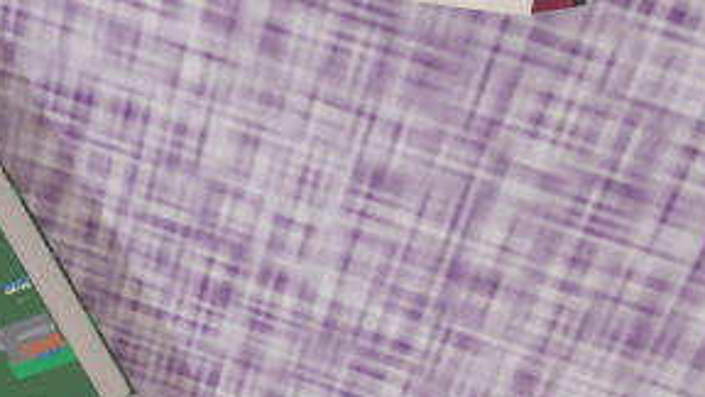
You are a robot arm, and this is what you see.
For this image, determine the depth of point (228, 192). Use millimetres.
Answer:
around 448 millimetres
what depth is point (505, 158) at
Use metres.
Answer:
around 0.427 metres
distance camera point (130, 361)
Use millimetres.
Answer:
around 485 millimetres
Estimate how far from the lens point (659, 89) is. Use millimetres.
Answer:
around 409 millimetres
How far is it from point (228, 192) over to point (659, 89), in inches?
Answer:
around 5.9 inches
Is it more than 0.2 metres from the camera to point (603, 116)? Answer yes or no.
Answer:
yes
